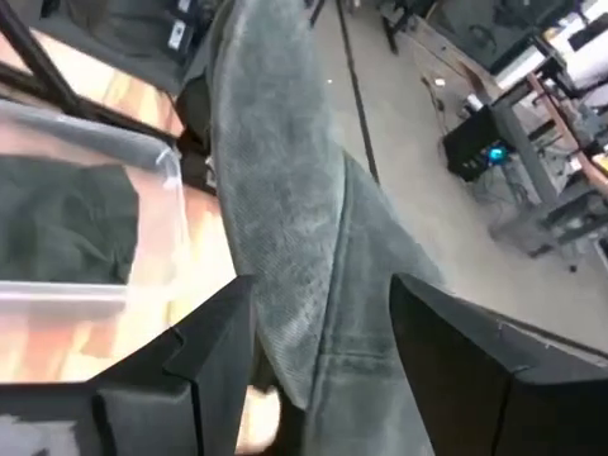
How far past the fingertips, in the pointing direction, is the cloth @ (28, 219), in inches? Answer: Only counting the approach direction, the cloth @ (28, 219) is forward of the fingertip plane by 10.3 inches.
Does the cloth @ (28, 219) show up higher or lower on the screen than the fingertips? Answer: In the image, the cloth @ (28, 219) appears higher than the fingertips.
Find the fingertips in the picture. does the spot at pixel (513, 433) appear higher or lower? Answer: The spot at pixel (513, 433) is lower in the picture.
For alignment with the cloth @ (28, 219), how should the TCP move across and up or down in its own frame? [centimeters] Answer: To center the cloth @ (28, 219) on the tool axis, the gripper moves 25.6 centimeters left and 7.3 centimeters down.
